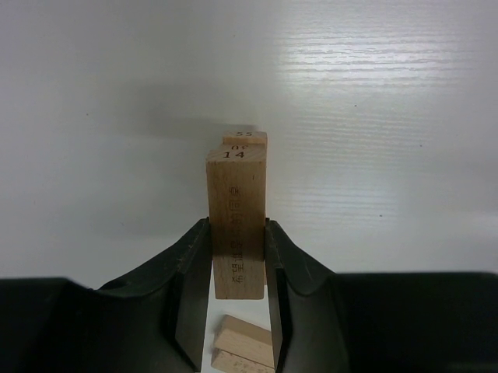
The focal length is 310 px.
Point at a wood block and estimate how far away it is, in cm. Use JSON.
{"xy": [241, 338], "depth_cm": 25.0}
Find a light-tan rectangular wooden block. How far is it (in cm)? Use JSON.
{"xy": [226, 361], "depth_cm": 26.0}
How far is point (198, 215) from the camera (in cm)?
21.5
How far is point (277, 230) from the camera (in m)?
0.124
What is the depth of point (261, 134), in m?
0.171
